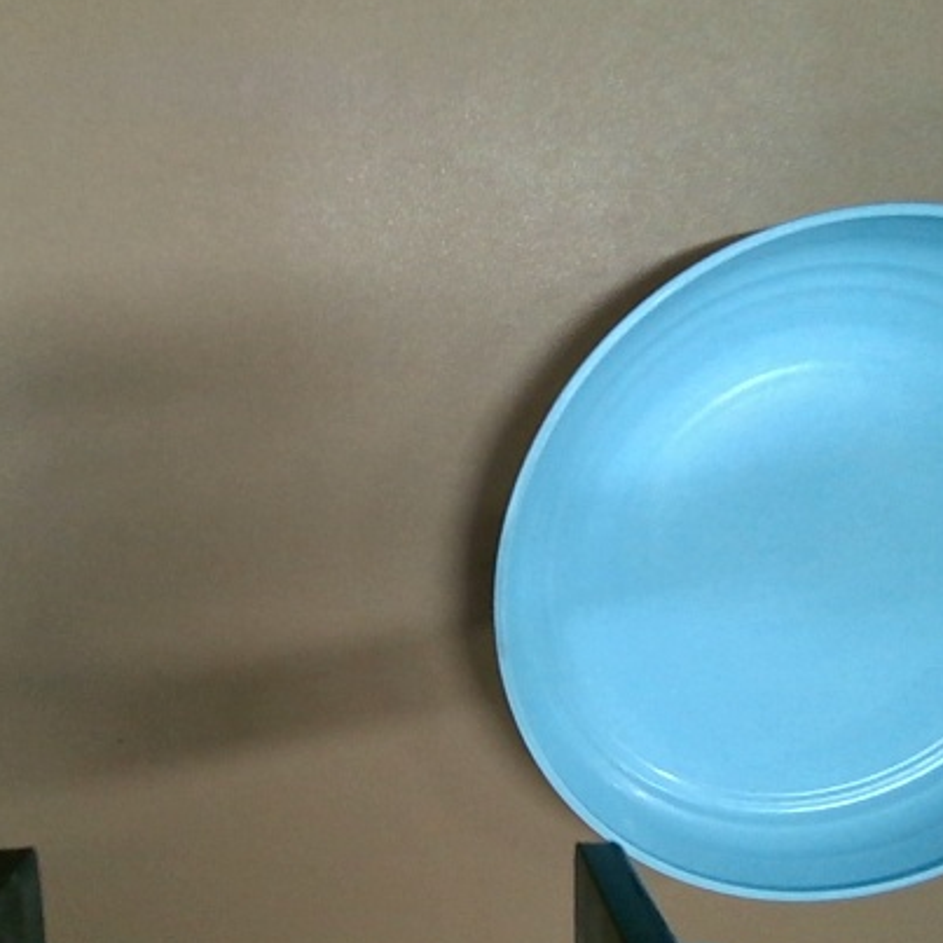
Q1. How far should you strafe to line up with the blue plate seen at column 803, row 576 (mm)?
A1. 140 mm right.

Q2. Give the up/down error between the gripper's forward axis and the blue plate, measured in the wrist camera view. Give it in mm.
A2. 33 mm up in the wrist view.

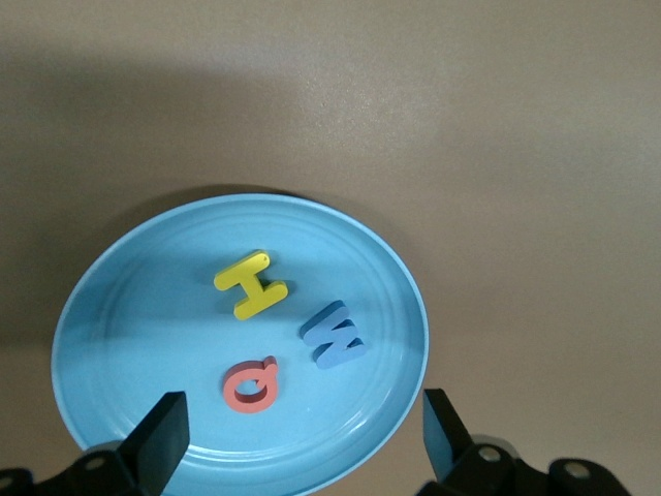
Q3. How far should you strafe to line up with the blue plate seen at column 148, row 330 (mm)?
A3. 90 mm left.

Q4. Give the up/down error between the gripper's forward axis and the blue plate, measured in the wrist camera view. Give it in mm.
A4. 9 mm up in the wrist view.

